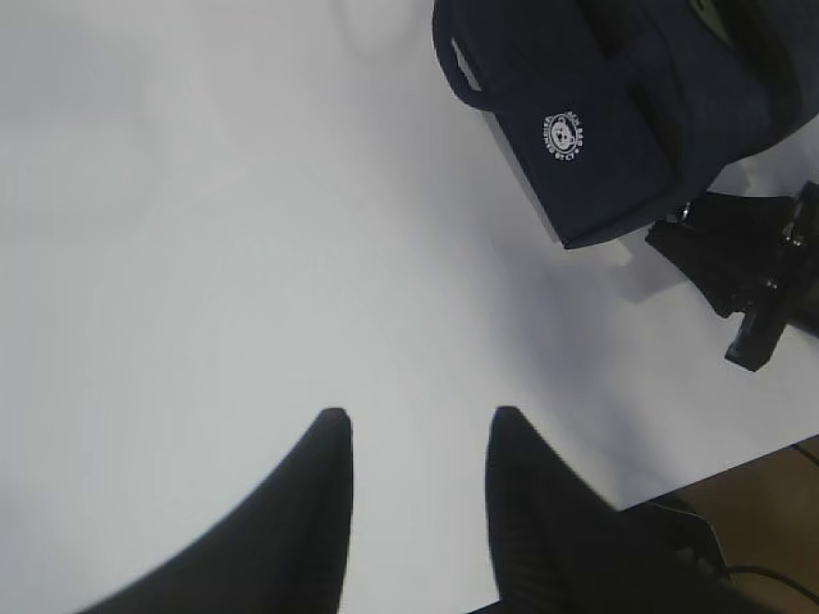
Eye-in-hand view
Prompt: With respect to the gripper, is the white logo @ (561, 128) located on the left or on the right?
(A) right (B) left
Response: A

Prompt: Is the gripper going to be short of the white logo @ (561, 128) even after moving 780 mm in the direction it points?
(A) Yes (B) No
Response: B

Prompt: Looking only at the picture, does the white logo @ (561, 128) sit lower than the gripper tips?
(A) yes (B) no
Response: B

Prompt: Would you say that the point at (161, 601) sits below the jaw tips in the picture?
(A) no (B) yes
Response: B

